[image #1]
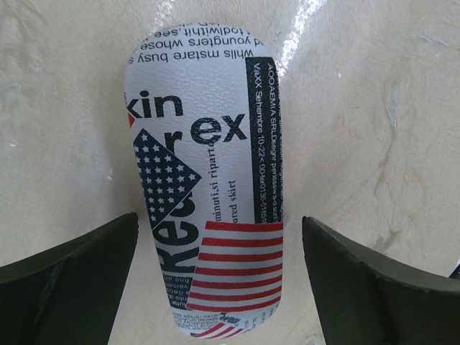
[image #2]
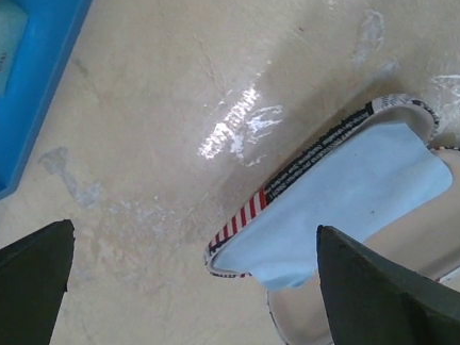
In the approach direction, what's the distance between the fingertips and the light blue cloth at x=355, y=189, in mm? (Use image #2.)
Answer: 62 mm along the approach axis.
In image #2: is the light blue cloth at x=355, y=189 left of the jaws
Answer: no
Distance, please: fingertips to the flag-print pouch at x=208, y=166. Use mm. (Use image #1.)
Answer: Approximately 50 mm.
